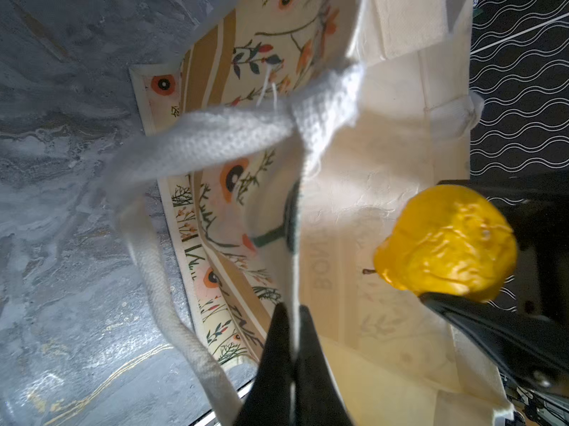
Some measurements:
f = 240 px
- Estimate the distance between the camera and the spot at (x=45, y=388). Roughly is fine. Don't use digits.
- twenty-three centimetres
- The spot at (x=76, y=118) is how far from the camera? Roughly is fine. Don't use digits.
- twenty-five centimetres
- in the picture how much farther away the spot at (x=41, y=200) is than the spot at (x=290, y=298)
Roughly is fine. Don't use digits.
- sixteen centimetres
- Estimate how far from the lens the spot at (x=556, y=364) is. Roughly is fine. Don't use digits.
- ten centimetres
